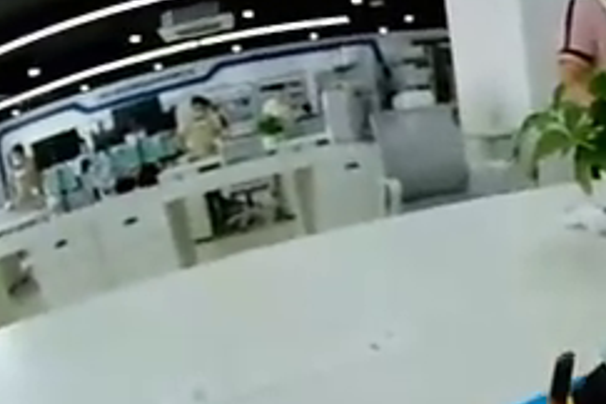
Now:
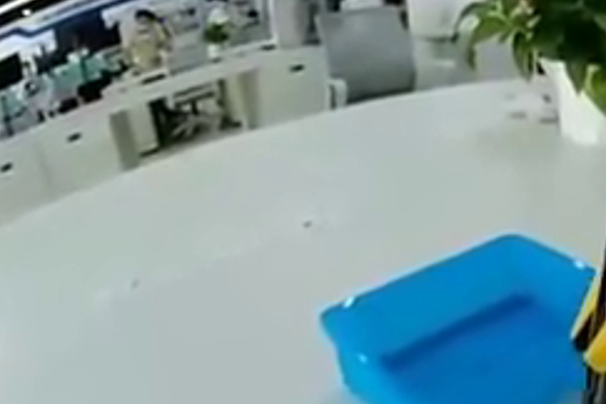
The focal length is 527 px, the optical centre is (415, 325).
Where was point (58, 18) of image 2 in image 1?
[116, 97]
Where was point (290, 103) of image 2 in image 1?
[345, 201]
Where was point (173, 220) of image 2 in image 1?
[234, 329]
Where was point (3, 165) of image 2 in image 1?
[58, 241]
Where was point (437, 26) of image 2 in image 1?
[489, 125]
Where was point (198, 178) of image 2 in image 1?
[257, 283]
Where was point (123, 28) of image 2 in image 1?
[179, 113]
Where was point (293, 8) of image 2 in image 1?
[346, 104]
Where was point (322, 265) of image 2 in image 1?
[391, 393]
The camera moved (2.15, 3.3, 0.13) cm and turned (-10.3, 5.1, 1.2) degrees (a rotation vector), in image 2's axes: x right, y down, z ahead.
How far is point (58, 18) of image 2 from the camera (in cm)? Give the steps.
Match in image 1: (116, 97)
Lens distortion: too large to triangulate
Estimated depth ~ 374.1 cm
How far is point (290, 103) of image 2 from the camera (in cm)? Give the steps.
Match in image 1: (345, 201)
Lens distortion: too large to triangulate
Estimated depth ~ 246.3 cm
